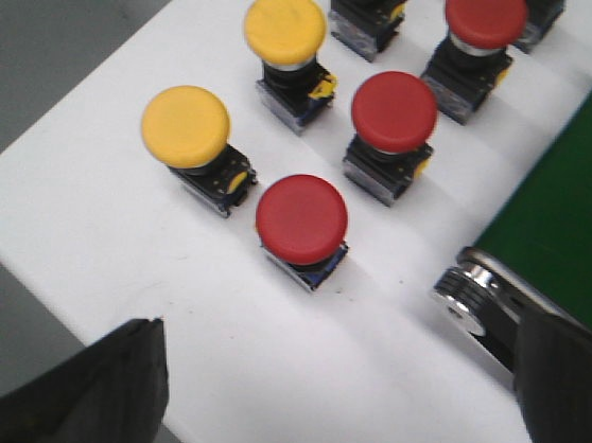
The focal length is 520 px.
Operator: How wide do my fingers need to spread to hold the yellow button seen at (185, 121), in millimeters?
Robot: Edge to edge, the yellow button seen at (185, 121) spans 37 mm.
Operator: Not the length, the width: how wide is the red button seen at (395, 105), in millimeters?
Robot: For the red button seen at (395, 105), the width is 37 mm.
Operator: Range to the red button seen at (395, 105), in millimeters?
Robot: From the viewpoint of this photo, the red button seen at (395, 105) is 227 mm away.
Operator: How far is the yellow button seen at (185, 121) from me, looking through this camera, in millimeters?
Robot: In this image, the depth of the yellow button seen at (185, 121) is roughly 224 mm.
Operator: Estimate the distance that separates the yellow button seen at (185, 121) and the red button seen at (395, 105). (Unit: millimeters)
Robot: The 3D distance between the yellow button seen at (185, 121) and the red button seen at (395, 105) comes to 91 mm.
